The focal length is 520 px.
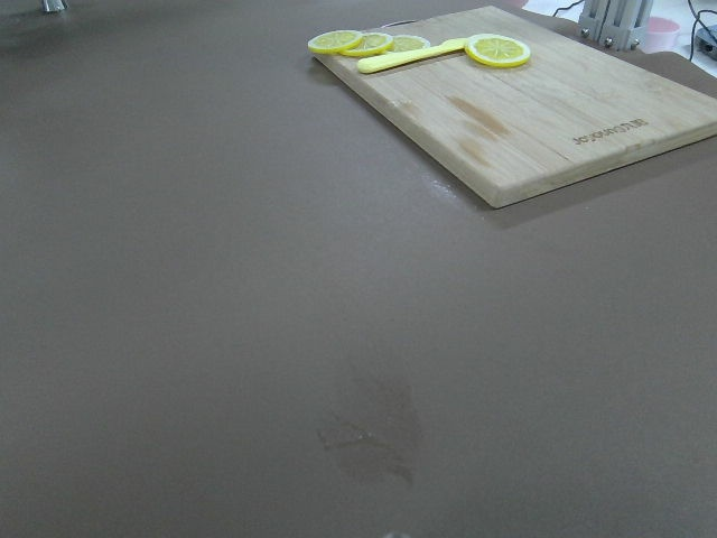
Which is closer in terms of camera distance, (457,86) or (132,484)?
(132,484)

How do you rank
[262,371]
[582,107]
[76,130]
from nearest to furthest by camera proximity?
[262,371]
[582,107]
[76,130]

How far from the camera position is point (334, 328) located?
0.27 m

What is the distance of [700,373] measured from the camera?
9.59 inches

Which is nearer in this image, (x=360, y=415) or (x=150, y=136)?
(x=360, y=415)

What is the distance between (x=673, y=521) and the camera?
194 millimetres

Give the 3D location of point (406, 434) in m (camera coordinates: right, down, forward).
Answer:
(0.020, 0.072, 0.224)

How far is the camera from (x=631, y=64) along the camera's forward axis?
507 mm

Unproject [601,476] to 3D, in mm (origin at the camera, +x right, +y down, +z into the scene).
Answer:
(97, 84, 208)

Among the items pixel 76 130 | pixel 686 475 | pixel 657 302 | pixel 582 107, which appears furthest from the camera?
pixel 76 130

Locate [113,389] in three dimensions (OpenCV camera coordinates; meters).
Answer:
(-0.117, 0.058, 0.246)

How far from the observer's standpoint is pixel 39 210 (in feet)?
1.18

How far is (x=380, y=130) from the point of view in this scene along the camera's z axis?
43.4 centimetres

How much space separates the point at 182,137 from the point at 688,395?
396mm

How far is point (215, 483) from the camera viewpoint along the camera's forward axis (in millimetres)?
210

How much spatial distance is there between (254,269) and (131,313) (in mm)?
71

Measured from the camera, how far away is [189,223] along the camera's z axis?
1.126 feet

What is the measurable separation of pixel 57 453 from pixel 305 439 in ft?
0.35

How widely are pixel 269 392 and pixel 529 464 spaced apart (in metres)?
0.12

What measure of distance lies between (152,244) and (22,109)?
28.0cm

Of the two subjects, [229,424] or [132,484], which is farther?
[229,424]

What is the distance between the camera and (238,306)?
284mm

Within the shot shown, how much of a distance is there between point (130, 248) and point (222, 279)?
0.232ft
